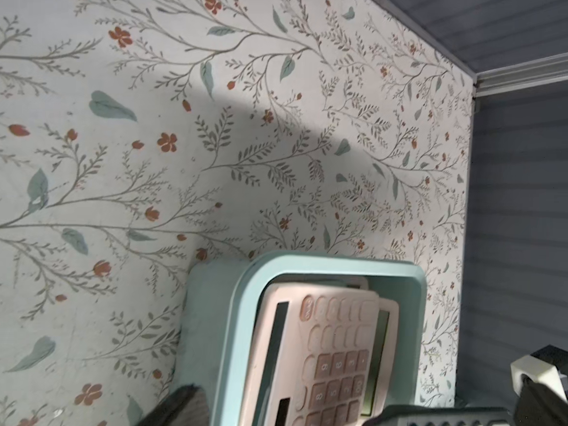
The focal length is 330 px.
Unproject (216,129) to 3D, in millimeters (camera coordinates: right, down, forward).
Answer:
(-61, -77, 344)

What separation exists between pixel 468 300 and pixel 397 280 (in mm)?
533

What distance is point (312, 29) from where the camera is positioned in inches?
15.77

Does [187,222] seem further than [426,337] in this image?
No

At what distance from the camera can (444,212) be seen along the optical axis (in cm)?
59.8

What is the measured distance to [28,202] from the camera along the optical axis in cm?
27.5

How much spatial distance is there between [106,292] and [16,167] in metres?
0.102

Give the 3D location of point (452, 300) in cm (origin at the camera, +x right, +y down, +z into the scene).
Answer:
(35.4, 17.2, 63.4)

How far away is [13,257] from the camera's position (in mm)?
272

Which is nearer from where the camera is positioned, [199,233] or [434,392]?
[199,233]

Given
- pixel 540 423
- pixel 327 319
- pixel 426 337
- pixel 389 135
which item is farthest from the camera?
pixel 426 337

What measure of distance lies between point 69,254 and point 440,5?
1.877ft

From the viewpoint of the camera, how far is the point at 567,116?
22.13 inches

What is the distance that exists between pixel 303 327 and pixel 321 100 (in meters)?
0.270

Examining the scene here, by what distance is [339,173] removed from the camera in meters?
0.437

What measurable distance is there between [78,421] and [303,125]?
0.325 meters

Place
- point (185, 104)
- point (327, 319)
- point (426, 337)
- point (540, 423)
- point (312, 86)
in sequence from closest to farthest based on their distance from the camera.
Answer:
point (540, 423) → point (327, 319) → point (185, 104) → point (312, 86) → point (426, 337)

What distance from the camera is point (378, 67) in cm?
47.0

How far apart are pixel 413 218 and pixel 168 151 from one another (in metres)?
0.393

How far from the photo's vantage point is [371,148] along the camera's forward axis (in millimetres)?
470

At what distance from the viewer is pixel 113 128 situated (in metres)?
0.299

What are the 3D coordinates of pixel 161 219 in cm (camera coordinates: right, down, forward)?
(-10.3, 0.5, 32.1)

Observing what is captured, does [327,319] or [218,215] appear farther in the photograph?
[218,215]
